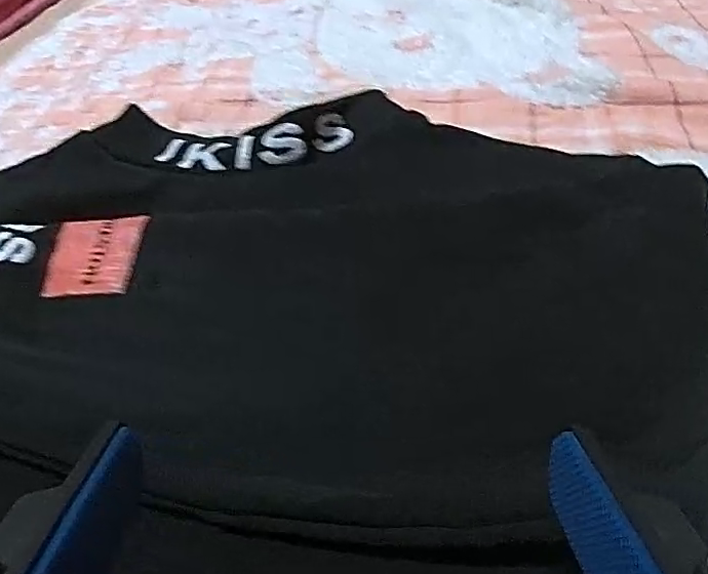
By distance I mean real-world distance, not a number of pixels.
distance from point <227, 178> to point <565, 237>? 15.1 cm
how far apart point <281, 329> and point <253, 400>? 3.0 cm
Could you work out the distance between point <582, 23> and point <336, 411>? 34.0 cm
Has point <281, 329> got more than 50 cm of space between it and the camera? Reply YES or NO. NO
